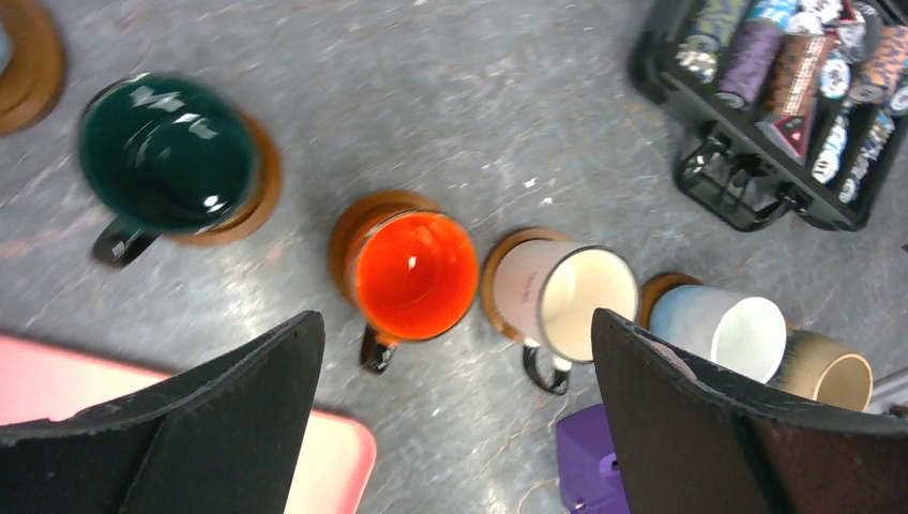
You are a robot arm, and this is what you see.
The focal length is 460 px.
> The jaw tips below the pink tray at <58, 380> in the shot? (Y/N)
N
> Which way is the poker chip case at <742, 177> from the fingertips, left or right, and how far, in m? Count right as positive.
+0.294
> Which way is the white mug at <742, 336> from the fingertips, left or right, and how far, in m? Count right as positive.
+0.273
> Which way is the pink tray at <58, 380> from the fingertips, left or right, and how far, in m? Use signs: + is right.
-0.283
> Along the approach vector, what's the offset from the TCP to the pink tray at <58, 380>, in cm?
6.1
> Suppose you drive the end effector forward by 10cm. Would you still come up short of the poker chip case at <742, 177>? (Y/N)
Y
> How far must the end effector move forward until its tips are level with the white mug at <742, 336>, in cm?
14.0
